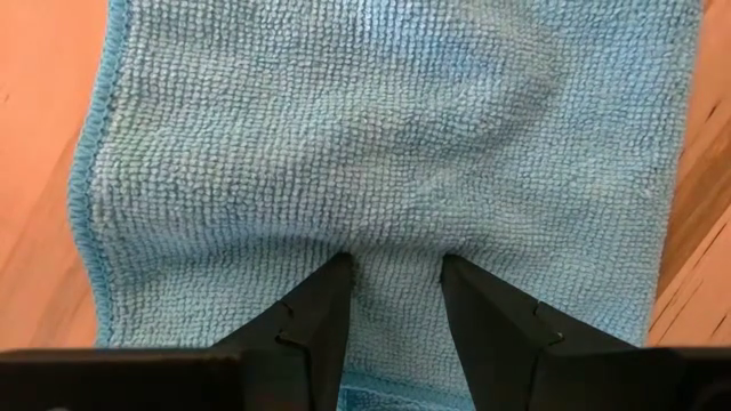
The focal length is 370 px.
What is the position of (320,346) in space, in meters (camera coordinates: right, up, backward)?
(-0.008, -0.024, -0.065)

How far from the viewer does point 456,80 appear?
0.323ft

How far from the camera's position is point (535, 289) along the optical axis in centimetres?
11.0

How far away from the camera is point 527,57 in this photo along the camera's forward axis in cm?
9.9

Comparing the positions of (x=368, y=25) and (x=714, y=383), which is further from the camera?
(x=368, y=25)

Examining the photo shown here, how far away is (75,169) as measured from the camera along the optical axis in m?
0.092

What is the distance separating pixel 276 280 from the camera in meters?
0.107

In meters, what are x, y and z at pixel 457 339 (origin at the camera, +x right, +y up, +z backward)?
(0.023, -0.033, -0.094)

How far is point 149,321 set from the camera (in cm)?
10.7

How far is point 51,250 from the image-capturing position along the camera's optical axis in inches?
4.19

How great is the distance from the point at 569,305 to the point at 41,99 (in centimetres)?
16.1

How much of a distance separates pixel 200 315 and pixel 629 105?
136 mm

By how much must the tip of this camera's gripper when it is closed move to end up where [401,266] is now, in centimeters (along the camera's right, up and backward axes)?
(-0.1, 0.2, 0.2)

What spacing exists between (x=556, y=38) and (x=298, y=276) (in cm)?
9.9

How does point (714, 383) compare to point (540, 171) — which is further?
point (540, 171)

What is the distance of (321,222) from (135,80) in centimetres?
6.0

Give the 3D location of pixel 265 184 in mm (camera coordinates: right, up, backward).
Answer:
(-26, 6, -95)

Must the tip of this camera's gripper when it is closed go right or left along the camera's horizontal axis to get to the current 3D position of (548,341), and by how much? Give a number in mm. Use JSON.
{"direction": "right", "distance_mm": 19}

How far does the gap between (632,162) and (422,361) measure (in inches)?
3.33

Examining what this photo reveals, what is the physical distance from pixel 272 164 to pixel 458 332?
6.3cm

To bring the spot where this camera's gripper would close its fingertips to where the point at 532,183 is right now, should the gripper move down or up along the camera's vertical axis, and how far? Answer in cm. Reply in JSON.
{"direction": "up", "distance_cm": 2.6}

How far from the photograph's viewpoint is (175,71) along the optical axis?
0.316ft

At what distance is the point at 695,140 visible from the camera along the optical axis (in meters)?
0.106

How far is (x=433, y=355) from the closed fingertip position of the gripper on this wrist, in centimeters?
2.8

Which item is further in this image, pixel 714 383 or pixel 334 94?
pixel 334 94
